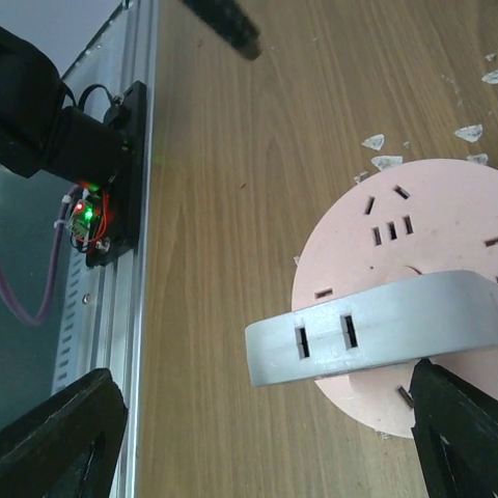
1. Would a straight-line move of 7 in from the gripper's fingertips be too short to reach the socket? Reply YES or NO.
NO
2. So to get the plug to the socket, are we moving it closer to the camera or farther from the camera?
Farther
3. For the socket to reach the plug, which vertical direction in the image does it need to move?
Down
